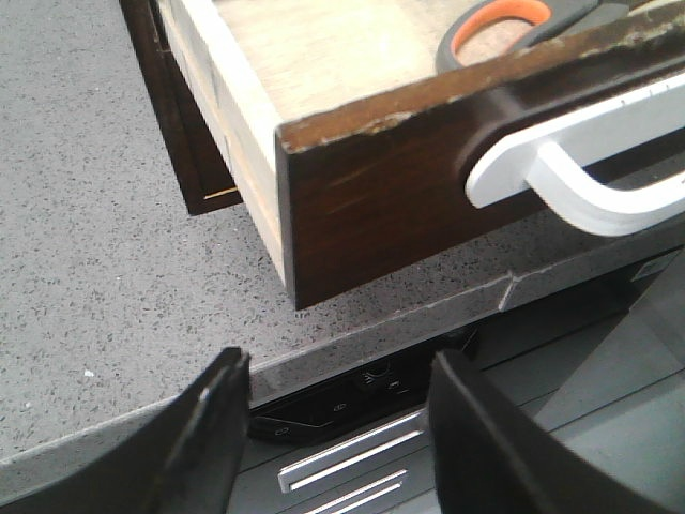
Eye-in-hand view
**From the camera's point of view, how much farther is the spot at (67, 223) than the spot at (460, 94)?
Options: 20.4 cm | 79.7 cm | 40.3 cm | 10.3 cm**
20.4 cm

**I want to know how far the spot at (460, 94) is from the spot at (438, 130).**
1.0 cm

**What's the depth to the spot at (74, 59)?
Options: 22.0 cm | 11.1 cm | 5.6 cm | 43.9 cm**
43.9 cm

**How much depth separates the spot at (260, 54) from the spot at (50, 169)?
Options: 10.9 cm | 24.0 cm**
10.9 cm

